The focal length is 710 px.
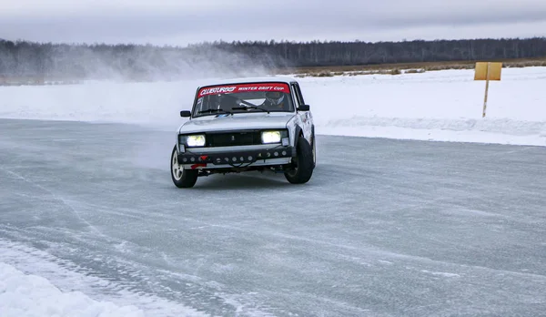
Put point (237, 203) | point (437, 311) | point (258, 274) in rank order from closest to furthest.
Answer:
1. point (437, 311)
2. point (258, 274)
3. point (237, 203)

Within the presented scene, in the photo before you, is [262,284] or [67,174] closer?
[262,284]

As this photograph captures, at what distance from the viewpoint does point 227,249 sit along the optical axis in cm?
629

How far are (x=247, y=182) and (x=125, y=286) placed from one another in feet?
18.7

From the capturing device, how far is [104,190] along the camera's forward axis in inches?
401

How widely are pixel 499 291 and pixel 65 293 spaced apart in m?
2.93

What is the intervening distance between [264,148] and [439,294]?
5.03m

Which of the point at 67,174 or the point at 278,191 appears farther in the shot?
the point at 67,174

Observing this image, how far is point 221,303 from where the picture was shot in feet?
15.3

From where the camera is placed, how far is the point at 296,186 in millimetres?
10141

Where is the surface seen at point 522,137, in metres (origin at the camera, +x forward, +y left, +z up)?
(17.61, -6.18, 0.53)

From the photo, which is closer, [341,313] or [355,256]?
[341,313]

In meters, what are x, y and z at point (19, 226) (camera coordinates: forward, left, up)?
(7.58, 2.70, -0.72)

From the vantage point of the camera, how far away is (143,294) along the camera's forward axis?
4.89 meters

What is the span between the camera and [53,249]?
641 cm

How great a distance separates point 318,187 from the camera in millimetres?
10016

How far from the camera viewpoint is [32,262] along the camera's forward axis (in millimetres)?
5887

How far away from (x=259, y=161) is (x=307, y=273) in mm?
4281

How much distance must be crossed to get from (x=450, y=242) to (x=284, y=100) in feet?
15.9

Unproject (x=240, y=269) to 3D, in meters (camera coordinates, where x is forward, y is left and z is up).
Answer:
(5.57, 0.25, -0.87)

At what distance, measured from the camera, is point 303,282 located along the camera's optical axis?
5.16m

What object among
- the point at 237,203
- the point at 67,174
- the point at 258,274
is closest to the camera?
the point at 258,274

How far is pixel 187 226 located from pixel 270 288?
254cm
